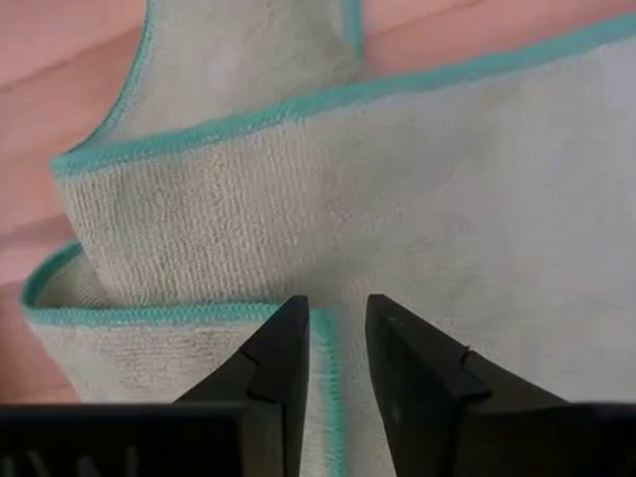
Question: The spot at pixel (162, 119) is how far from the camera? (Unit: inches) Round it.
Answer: 6

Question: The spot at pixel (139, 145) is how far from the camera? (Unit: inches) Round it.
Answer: 5

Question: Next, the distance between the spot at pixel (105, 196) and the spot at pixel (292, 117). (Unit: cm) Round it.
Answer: 6

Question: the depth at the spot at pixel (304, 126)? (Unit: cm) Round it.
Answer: 13

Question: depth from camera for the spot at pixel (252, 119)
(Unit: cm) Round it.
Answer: 13

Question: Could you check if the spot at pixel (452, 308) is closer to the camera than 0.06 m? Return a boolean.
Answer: False

